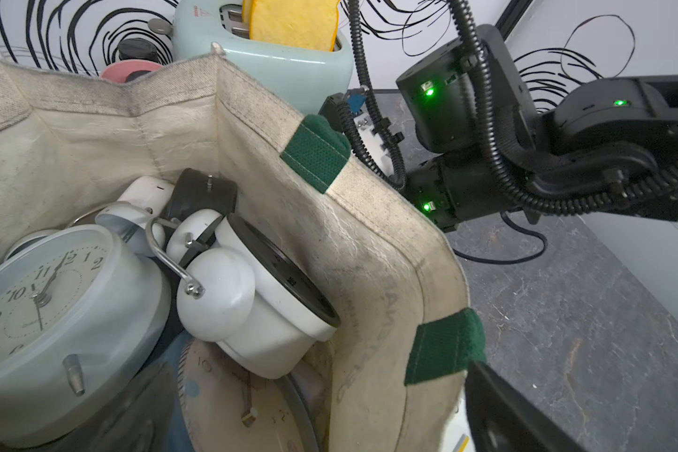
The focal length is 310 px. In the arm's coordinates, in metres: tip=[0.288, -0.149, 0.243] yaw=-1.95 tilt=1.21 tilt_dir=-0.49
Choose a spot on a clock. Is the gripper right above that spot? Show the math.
Clock: at (42, 342)
Where the gripper would land: (238, 448)
Gap right in the picture ≈ -0.118 m
Gap up in the picture ≈ 0.028 m
Picture right, in the arm's axes = (cos(yaw), sin(yaw)) = (cos(-1.95), sin(-1.95)) = (-0.370, -0.929)
Picture up, in the arm's axes = (-sin(yaw), cos(yaw)) = (0.929, -0.370)
Move = gap right × picture right + gap up × picture up = -0.118 × (-0.370, -0.929) + 0.028 × (0.929, -0.370) = (0.070, 0.099) m
Target = tip + move = (0.288, -0.149) + (0.070, 0.099) = (0.358, -0.050) m
Length of the move = √(0.070² + 0.099²) = 0.121 m
Lined up (within 0.02 m)? 0.121 ≥ 0.02, so no
